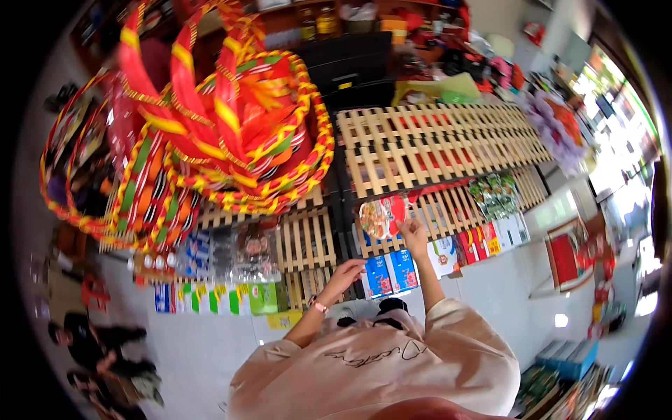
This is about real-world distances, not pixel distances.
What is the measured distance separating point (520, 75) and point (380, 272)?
265.4cm

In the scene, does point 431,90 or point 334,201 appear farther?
point 431,90

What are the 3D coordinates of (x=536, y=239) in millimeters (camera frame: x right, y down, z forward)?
(1866, 275, 1401)

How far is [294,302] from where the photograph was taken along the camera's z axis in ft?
3.365

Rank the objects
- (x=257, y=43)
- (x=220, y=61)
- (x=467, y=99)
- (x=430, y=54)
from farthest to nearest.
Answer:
(x=430, y=54) > (x=467, y=99) > (x=257, y=43) > (x=220, y=61)

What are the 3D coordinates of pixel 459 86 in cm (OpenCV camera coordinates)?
(74.7, -78.4, 103.4)

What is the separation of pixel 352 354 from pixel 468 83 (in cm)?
150.4

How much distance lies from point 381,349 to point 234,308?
2.870 feet

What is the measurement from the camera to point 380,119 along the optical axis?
24.74 inches

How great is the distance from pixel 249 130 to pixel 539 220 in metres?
3.353

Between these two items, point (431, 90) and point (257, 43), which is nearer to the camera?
point (257, 43)

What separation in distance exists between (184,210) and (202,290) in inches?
30.20

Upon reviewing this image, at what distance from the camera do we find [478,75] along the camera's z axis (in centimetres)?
134.8

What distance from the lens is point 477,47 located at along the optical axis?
1.451 metres

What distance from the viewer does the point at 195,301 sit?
2.909ft

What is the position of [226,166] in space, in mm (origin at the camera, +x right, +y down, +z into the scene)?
(-144, -56, 240)

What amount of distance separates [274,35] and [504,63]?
2554 millimetres

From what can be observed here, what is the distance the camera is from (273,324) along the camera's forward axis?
1.092 metres

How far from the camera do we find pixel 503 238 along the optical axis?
937 millimetres

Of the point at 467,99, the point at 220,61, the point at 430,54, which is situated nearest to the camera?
the point at 220,61

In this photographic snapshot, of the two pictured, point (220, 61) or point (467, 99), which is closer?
point (220, 61)

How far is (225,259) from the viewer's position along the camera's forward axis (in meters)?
0.778

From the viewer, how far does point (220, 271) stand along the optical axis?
757mm
